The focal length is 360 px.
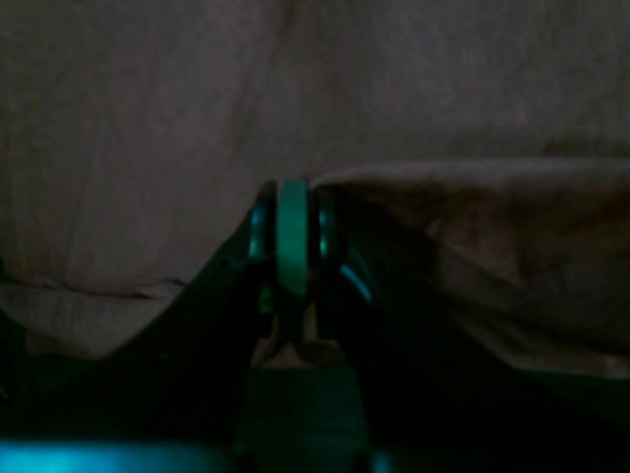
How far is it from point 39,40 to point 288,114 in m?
0.197

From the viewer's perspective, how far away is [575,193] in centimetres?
9.8

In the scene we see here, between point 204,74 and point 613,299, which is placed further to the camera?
point 204,74

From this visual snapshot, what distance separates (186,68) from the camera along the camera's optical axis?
0.172 m

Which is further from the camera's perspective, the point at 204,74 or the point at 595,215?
the point at 204,74

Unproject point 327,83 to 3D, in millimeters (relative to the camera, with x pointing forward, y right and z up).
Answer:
(138, 5, 59)

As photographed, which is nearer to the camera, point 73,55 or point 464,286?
point 464,286

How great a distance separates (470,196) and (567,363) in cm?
6.2

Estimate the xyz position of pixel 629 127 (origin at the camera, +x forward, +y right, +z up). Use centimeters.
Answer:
(10.0, 8.5, 3.0)

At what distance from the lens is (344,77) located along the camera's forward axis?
0.135 m

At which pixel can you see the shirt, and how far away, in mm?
[472, 216], 113 mm

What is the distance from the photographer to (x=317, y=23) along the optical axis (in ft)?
0.438

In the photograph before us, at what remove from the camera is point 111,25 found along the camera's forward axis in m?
0.188

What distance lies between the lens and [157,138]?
0.640 feet

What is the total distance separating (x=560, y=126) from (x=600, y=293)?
5.1cm

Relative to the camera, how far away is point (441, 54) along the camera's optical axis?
4.59 inches

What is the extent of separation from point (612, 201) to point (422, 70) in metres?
0.067

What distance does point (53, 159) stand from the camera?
10.13 inches
